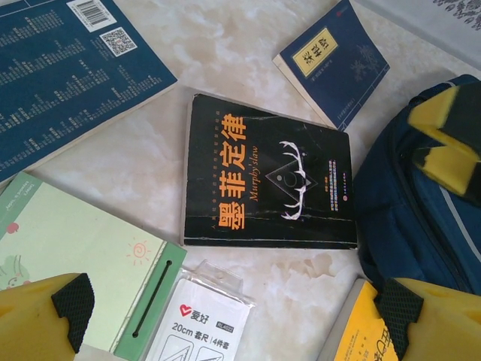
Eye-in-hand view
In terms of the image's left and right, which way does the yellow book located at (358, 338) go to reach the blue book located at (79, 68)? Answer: left
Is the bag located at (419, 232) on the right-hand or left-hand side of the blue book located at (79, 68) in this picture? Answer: right
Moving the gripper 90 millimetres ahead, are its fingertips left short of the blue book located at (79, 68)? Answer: yes
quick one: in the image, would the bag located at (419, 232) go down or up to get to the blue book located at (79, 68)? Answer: up
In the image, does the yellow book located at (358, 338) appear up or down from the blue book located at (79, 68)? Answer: down
